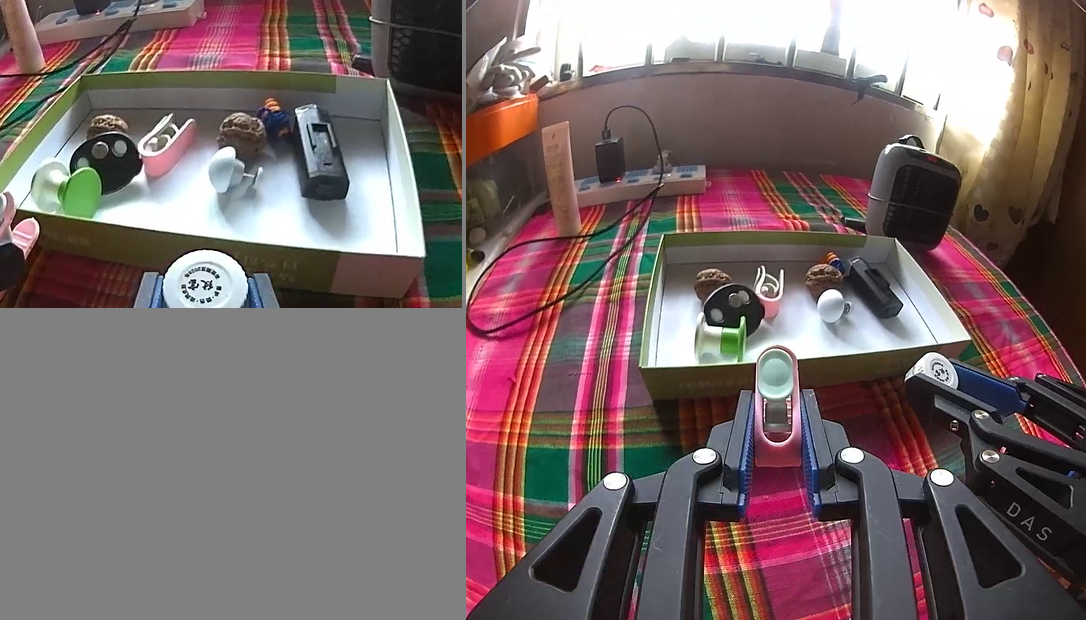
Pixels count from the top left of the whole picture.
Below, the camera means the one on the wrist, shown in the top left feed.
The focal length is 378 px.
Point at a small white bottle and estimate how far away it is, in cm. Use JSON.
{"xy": [205, 300], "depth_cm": 11.0}
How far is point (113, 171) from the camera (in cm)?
22.9
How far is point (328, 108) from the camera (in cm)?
25.5
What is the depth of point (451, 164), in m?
0.212
